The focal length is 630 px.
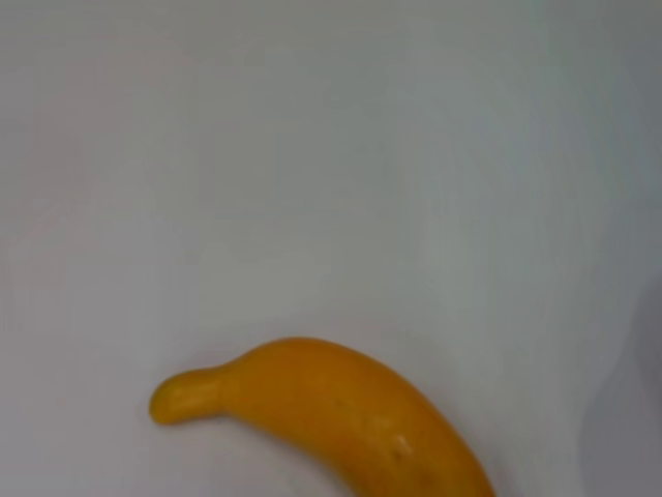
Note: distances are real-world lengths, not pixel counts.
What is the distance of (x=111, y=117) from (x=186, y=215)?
2.24 inches

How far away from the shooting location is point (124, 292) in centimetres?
23.1

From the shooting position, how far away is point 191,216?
0.243 metres

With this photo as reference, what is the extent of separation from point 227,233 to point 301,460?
0.287 feet

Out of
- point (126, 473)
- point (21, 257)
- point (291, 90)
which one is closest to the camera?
point (126, 473)

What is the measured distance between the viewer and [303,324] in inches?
8.93

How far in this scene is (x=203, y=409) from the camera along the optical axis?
0.205 metres

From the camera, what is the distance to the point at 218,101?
0.868 ft

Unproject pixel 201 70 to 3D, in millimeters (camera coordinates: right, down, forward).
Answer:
(-53, -77, 271)

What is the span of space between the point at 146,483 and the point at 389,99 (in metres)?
0.174

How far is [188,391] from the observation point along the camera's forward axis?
205 millimetres

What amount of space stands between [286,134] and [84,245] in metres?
0.090

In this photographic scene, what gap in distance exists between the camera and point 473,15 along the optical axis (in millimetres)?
285

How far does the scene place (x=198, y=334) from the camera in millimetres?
225

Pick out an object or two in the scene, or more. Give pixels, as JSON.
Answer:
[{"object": "banana", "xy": [341, 414]}]

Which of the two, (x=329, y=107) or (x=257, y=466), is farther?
(x=329, y=107)

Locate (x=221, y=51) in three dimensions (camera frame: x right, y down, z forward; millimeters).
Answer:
(-44, -87, 275)
